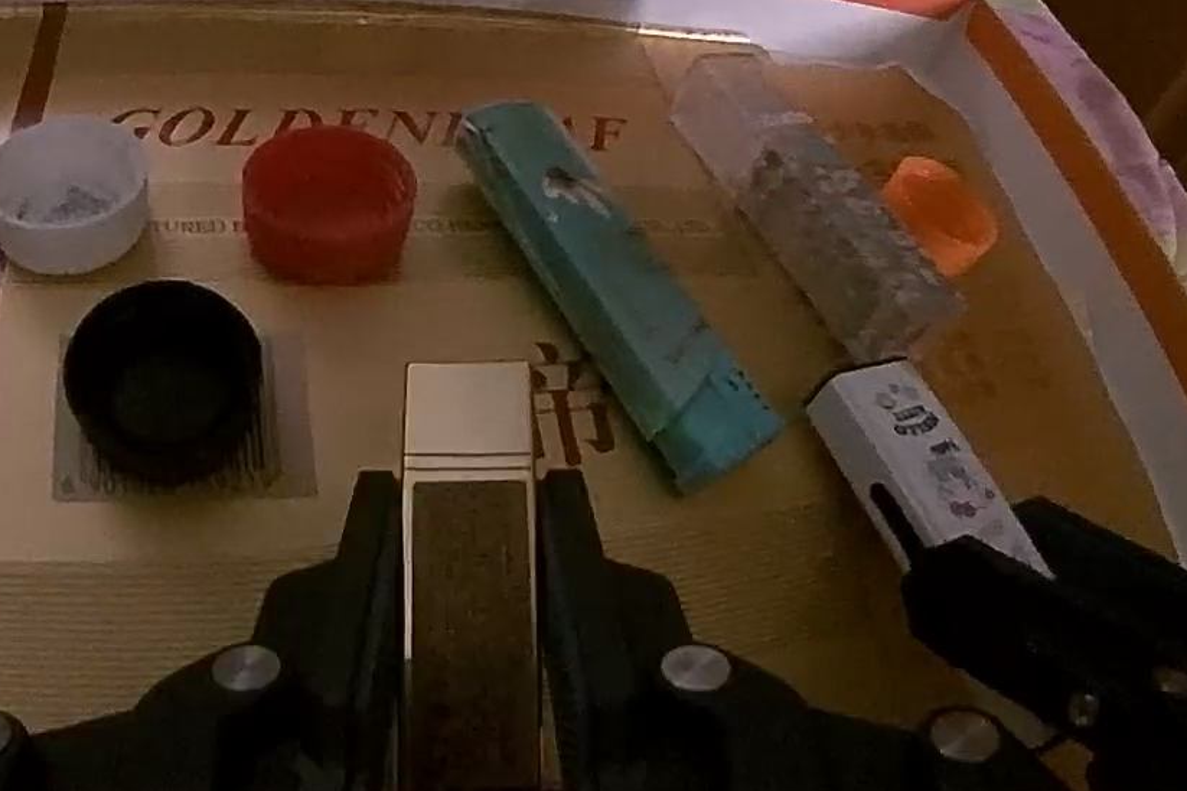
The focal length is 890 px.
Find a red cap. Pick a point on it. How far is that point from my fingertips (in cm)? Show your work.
Where the fingertips would meet: at (472, 500), depth ≈ 13.1 cm
Red cap: at (328, 194), depth ≈ 15.3 cm
Ahead = object depth - fingertip depth = 15.3 - 13.1 = 2.2 cm
Right of the fingertips ≈ -2.5 cm
Down from the fingertips ≈ -4.8 cm
Distance = sqrt(ahead^2 + right^2 + down^2) = sqrt(2.2^2 + (-2.5)^2 + (-4.8)^2) = 5.8 cm
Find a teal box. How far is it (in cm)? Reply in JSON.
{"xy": [665, 364], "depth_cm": 14.3}
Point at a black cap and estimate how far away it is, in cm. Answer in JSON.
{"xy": [160, 370], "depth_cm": 12.7}
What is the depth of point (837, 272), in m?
0.167
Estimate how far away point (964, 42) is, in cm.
23.8
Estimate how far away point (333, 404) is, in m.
0.140
